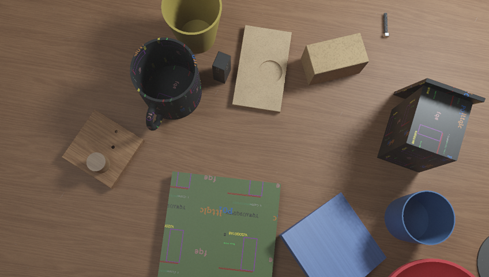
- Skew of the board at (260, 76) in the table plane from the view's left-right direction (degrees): 81
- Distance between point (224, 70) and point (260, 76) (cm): 8.1
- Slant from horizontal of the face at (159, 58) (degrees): 90
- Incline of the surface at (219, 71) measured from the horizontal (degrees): 89
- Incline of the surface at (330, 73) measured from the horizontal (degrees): 90
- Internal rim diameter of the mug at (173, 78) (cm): 8.4
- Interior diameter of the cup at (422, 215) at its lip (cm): 6.8
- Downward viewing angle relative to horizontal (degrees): 79
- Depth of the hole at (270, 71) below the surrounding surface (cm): 0.4
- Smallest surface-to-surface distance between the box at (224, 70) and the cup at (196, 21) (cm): 2.4
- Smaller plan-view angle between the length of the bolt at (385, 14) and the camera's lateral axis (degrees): 89
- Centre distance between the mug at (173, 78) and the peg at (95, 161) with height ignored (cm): 15.4
